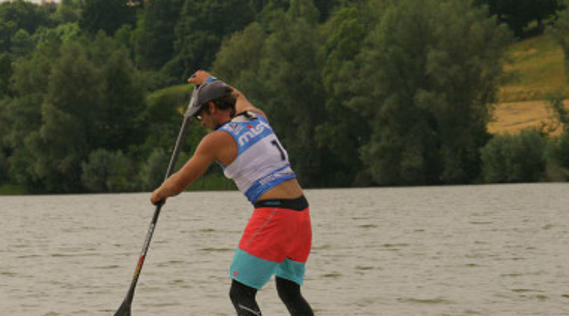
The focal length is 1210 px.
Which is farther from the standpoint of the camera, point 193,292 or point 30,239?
point 30,239

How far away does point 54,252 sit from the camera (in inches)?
1306

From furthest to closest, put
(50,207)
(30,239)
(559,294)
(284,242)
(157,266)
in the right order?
(50,207) > (30,239) > (157,266) > (559,294) > (284,242)

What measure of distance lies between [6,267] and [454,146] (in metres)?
49.8

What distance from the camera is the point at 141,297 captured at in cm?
2069

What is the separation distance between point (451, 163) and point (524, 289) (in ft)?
179

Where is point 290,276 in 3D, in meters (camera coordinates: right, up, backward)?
(0.05, -1.02, -10.34)

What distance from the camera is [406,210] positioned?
52.2 metres

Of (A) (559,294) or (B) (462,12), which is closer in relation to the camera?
(A) (559,294)

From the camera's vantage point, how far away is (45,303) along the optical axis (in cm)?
1981

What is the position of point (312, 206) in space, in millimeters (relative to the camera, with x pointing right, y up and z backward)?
(1397, -2396, -59675)

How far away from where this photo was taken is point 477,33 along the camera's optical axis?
7404 cm

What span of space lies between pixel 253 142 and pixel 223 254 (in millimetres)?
21493

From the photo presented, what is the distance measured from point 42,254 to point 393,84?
1779 inches

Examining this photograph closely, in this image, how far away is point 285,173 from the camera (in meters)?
10.3

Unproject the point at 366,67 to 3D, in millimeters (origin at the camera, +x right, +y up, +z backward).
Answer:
(5122, 5641, -75957)

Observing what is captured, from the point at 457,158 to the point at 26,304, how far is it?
57.0 meters

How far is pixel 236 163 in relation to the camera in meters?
10.2

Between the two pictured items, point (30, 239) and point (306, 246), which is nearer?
point (306, 246)

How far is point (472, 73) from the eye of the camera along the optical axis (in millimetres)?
73655

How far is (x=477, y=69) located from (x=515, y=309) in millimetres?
57226

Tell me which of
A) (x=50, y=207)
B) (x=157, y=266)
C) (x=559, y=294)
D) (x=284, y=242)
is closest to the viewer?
(x=284, y=242)

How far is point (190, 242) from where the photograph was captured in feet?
121
